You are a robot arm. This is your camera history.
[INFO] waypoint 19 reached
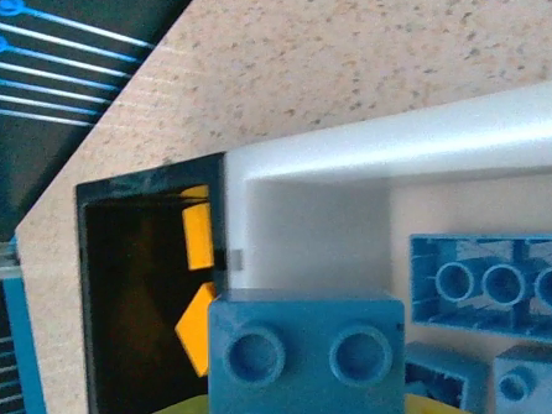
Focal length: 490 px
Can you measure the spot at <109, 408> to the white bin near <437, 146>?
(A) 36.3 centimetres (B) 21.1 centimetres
B
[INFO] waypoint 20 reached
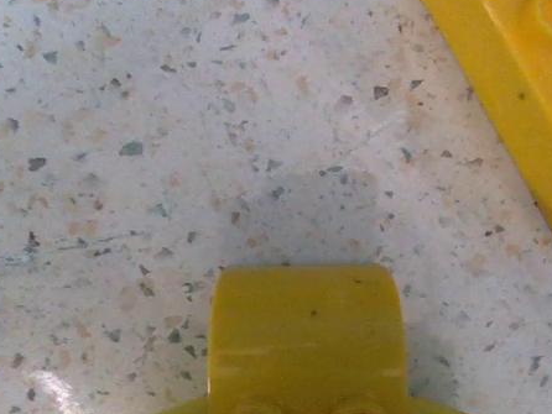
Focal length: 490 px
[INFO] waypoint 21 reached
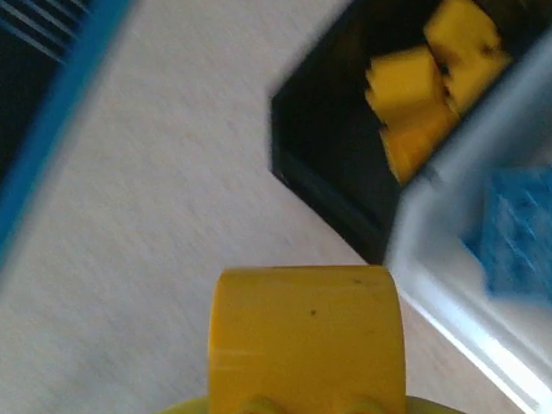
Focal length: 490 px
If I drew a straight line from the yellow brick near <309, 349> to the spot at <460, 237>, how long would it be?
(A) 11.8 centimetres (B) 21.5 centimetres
B
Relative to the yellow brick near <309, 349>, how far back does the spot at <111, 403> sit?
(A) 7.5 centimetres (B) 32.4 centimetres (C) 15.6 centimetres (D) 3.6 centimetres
B
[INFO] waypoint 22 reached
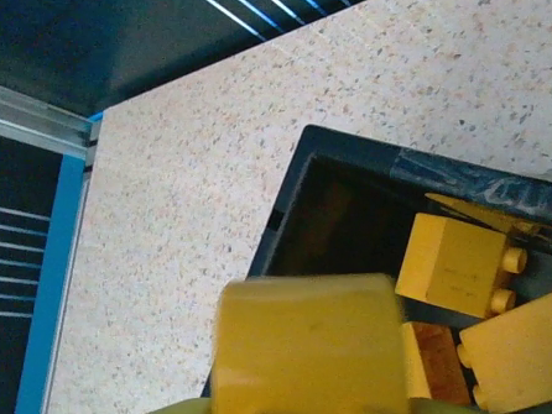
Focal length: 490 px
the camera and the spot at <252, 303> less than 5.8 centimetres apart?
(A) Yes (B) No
B
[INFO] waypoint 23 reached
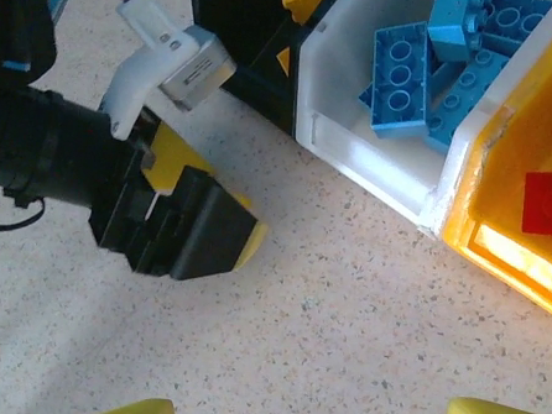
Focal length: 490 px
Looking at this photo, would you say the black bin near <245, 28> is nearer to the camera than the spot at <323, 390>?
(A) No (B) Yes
A
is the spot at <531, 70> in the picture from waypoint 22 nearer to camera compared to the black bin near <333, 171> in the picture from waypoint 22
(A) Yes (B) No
B
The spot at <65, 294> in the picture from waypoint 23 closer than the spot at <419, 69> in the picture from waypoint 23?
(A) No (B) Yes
A
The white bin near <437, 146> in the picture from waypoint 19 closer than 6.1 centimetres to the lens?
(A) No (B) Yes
A
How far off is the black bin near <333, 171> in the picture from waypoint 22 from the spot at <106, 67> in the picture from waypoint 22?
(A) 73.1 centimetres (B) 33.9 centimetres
B
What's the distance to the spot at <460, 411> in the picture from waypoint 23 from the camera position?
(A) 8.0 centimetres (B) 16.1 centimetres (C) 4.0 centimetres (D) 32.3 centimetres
A
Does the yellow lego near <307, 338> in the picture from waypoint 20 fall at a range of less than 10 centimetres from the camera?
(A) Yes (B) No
A
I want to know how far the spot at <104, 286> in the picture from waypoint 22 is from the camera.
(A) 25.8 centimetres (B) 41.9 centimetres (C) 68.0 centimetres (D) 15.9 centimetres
B
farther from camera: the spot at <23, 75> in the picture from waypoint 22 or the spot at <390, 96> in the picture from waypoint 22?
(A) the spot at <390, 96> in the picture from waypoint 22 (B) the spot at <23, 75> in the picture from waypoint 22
B
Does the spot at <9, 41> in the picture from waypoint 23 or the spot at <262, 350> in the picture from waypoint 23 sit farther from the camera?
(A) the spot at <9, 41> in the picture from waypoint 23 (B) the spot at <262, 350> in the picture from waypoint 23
B
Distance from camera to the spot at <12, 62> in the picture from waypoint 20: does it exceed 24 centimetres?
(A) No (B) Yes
A
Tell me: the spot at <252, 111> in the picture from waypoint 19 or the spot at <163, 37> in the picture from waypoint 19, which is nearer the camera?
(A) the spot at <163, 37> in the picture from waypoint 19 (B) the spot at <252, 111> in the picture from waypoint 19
B
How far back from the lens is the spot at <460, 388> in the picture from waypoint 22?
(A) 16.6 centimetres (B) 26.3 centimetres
A
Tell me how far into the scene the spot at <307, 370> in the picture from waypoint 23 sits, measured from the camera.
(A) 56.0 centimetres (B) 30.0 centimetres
B
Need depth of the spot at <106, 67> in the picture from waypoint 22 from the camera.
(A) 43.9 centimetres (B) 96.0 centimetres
A
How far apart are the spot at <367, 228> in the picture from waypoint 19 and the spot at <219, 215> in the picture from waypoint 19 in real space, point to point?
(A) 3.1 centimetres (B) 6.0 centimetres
B
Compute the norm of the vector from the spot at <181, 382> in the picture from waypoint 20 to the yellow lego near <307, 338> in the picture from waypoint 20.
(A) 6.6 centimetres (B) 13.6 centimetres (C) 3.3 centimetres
C
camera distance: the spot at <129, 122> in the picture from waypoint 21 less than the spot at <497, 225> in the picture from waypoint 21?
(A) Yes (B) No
B
